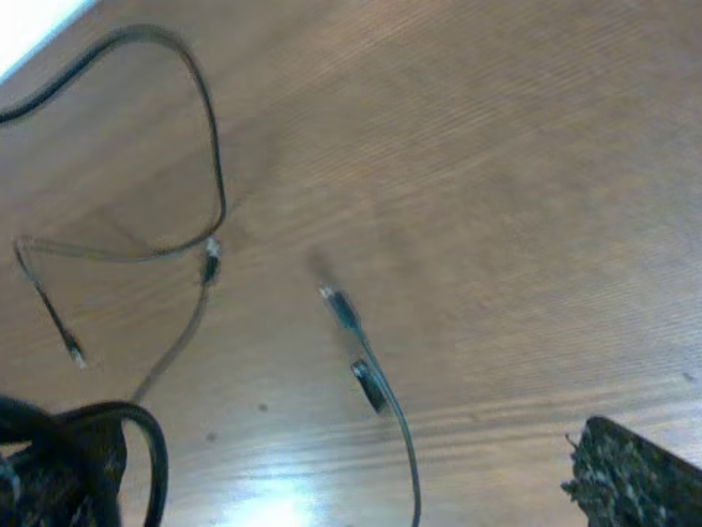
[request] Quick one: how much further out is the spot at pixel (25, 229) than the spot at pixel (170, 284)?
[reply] about 2.5 in
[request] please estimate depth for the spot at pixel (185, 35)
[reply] about 14.1 in
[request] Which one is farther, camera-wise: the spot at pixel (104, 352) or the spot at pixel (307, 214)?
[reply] the spot at pixel (104, 352)
